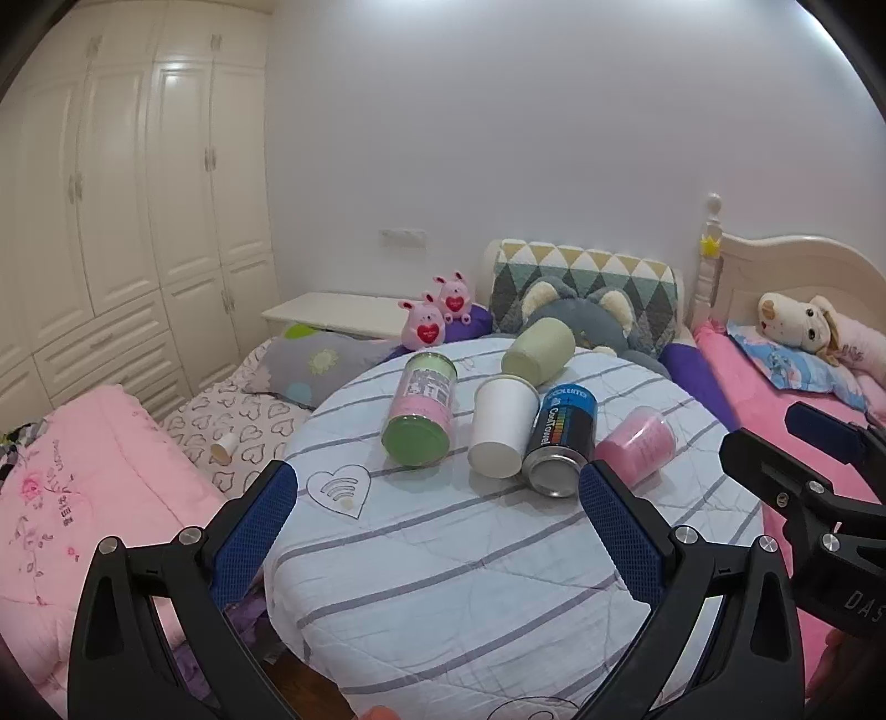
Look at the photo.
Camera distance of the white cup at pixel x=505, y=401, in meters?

0.329

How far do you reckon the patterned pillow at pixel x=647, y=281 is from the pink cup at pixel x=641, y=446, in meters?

0.950

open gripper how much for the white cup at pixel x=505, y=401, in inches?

2.2

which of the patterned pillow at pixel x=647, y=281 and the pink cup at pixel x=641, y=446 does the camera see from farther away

patterned pillow

